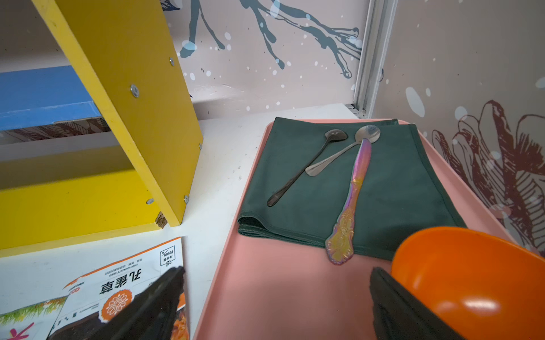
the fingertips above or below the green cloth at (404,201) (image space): Below.
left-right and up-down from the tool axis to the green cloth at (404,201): 153 mm to the right; 46 mm down.
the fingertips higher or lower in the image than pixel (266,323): Higher.
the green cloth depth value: 226 mm.
